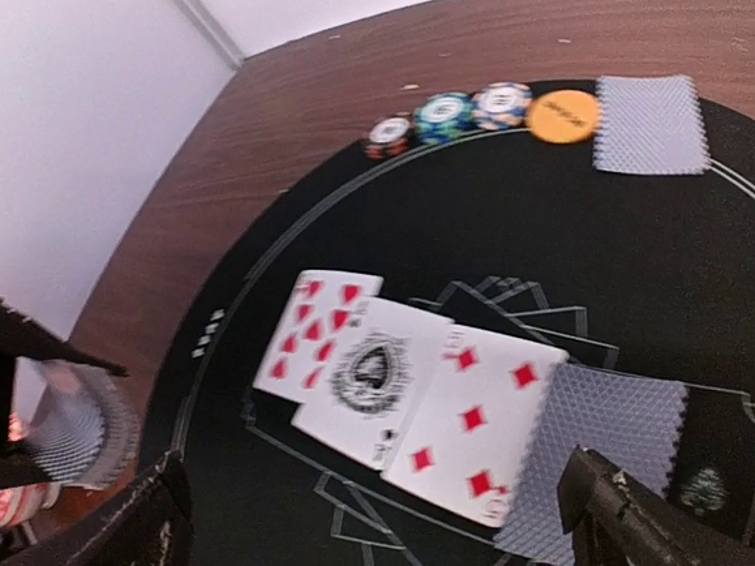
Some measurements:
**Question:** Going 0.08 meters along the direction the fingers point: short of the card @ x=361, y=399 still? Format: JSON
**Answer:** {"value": true}

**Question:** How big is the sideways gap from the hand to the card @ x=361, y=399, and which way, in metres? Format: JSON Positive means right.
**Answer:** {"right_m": -0.008}

